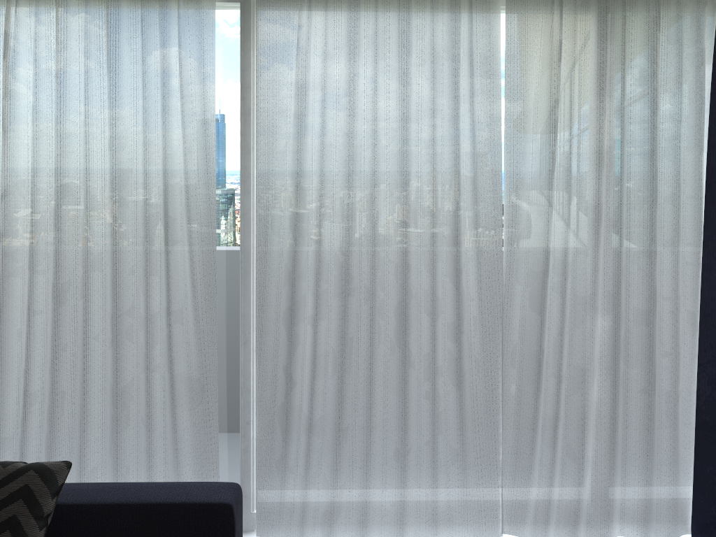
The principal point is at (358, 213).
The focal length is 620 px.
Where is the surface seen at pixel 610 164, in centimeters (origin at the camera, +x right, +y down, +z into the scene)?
(115, -22, 282)

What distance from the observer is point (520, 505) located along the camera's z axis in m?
2.81

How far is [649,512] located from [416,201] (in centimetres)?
177

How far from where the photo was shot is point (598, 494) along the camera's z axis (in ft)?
9.31

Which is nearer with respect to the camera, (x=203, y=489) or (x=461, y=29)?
(x=203, y=489)

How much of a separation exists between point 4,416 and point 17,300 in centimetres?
52

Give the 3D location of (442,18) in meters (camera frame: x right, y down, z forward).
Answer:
(0.38, -0.88, 2.79)

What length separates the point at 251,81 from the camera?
9.40ft

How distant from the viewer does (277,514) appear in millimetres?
2778

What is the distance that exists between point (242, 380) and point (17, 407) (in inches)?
40.3

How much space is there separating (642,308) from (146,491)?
221 centimetres

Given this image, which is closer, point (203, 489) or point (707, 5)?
point (203, 489)

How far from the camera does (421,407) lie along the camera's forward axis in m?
2.82

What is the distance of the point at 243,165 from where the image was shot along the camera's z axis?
2873 mm

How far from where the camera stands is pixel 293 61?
109 inches

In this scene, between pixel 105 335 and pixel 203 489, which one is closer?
pixel 203 489

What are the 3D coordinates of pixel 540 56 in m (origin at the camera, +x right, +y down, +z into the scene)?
(0.83, -0.71, 2.81)

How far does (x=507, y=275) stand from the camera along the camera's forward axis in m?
2.79

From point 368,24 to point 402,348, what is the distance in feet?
4.79

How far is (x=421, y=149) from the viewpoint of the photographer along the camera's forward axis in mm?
2811

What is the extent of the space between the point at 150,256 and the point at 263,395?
0.81 meters
